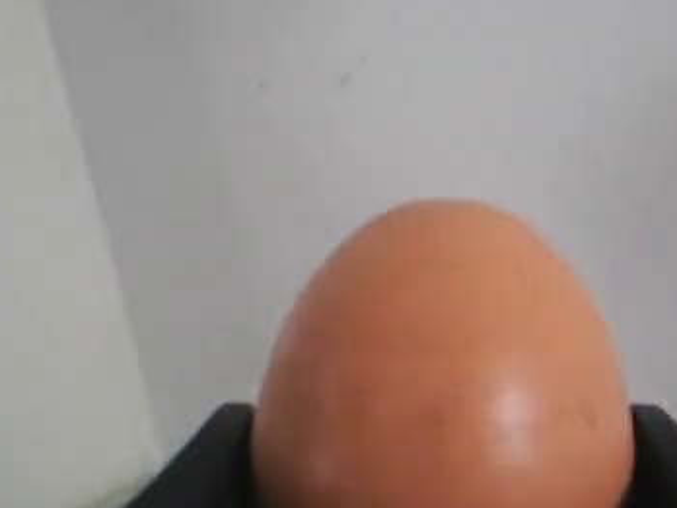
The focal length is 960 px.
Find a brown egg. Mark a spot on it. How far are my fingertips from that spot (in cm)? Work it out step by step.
Where the fingertips would meet: at (442, 473), depth: about 12.0 cm
Brown egg: at (446, 444), depth: about 9.0 cm
Forward = object depth - fingertip depth = 9.0 - 12.0 = -3.0 cm
Right of the fingertips: about 0.1 cm
Down from the fingertips: about -1.1 cm
Total distance = sqrt(forward^2 + right^2 + down^2) = sqrt((-3.0)^2 + 0.1^2 + (-1.1)^2) = 3.2 cm
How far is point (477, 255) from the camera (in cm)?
10.2
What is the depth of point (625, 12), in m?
0.502
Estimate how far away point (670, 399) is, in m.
0.558
